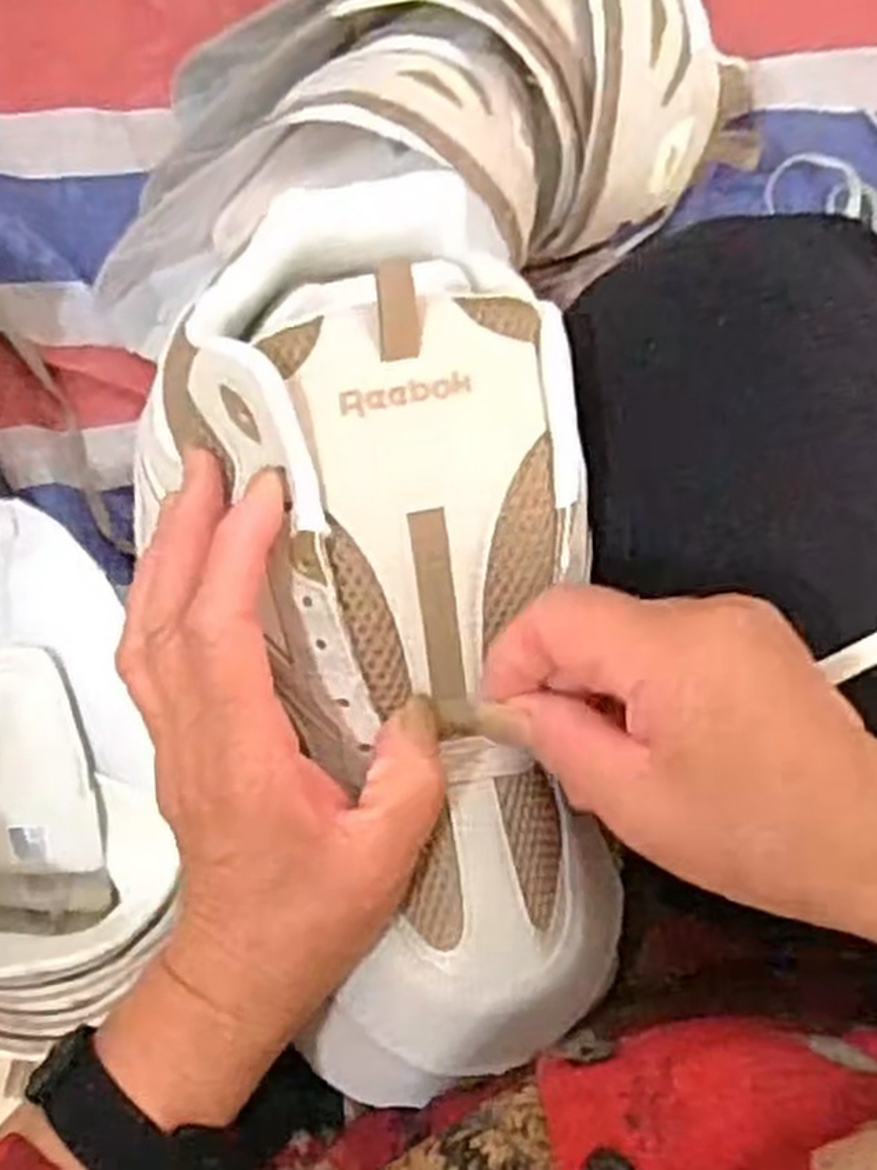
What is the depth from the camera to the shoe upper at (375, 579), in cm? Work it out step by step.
Edges: (310, 181), (417, 1107)
Actual size across the view ≈ 28.9 cm
Size in pixels = √((417 − 310)² + (1107 − 181)²) = 932 px
Focal length ≈ 1090 px
Depth = focal length × actual size / size in pixels = 1090 × 28.9 / 932 = 33.8 cm
